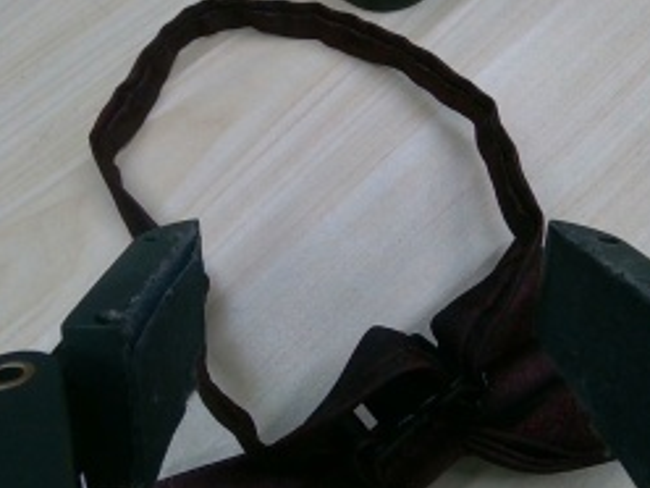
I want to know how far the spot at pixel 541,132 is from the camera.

That's 6.6 in.

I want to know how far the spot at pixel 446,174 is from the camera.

That's 6.5 in.

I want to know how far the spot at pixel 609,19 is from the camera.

That's 7.2 in.

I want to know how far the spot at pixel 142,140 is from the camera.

That's 7.4 in.

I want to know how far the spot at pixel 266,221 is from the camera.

That's 6.6 in.

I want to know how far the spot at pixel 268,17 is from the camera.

That's 7.8 in.

